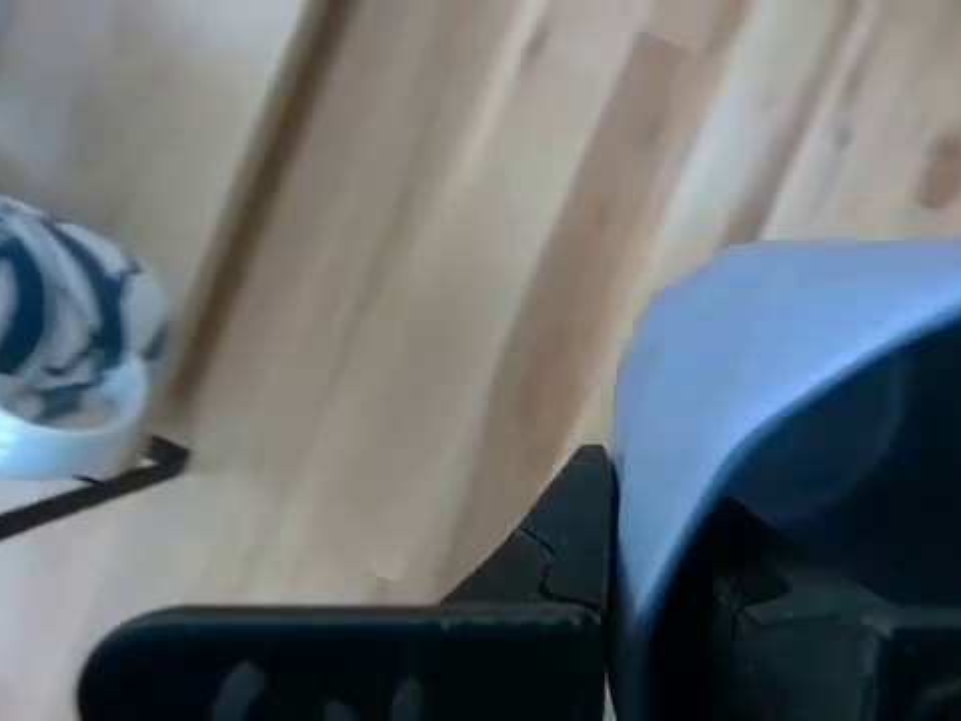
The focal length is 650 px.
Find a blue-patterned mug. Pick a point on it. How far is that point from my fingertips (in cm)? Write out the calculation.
Where the fingertips would meet: pixel (632, 480), depth ~ 11.0 cm
Blue-patterned mug: pixel (45, 303), depth ~ 18.3 cm
Forward = object depth - fingertip depth = 18.3 - 11.0 = 7.3 cm
Right of the fingertips ~ -16.1 cm
Down from the fingertips ~ -3.7 cm
Distance = sqrt(forward**2 + right**2 + down**2) = sqrt(7.3**2 + (-16.1)**2 + (-3.7)**2) = 18.1 cm
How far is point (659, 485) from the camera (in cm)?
7.6
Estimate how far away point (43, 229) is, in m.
0.187
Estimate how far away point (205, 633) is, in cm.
3.5
